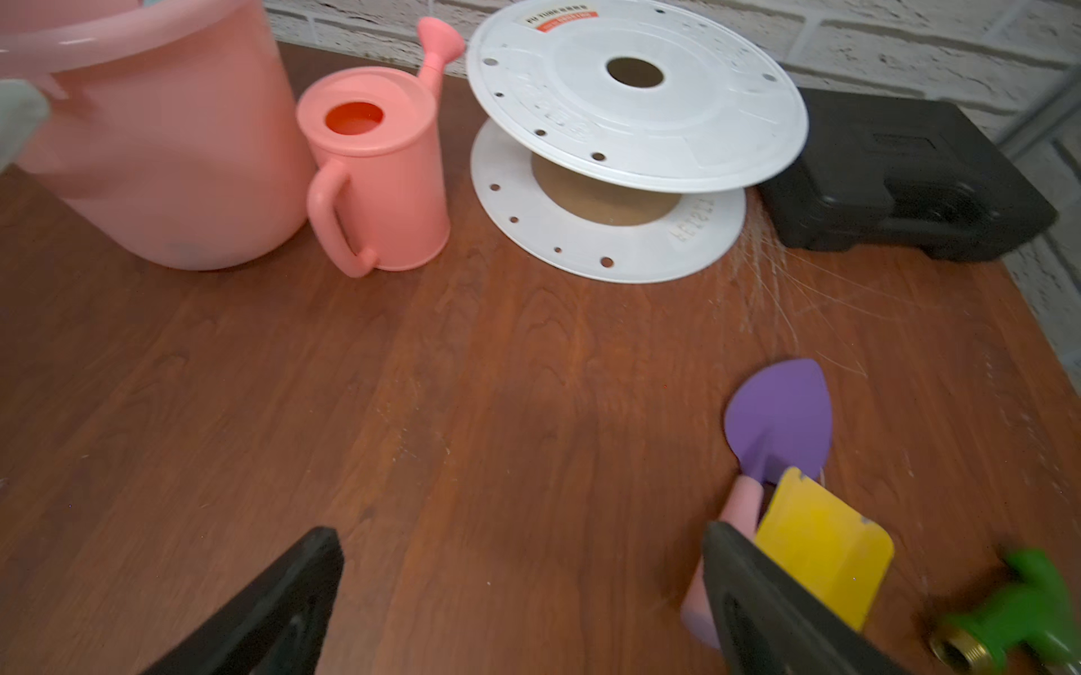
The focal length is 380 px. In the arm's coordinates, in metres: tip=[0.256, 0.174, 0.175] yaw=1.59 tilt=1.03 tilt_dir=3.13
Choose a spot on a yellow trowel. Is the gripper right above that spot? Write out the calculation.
Yellow trowel: at (835, 552)
Going straight down, the gripper lands at: (512, 573)
Offset right in the picture ≈ 0.201 m
Offset up in the picture ≈ 0.012 m
Picture right, in the arm's axes = (cos(yaw), sin(yaw)) = (cos(1.59), sin(1.59)) = (-0.019, 1.000)
Picture up, in the arm's axes = (-sin(yaw), cos(yaw)) = (-1.000, -0.019)
Move = offset right · picture right + offset up · picture up = 0.201 · (-0.019, 1.000) + 0.012 · (-1.000, -0.019) = (-0.016, 0.201) m
Target = tip + move = (0.256, 0.174) + (-0.016, 0.201) = (0.240, 0.375) m
Length of the move = √((-0.016)² + 0.201²) = 0.202 m
Lined up (within 0.02 m)? 0.202 ≥ 0.02, so no
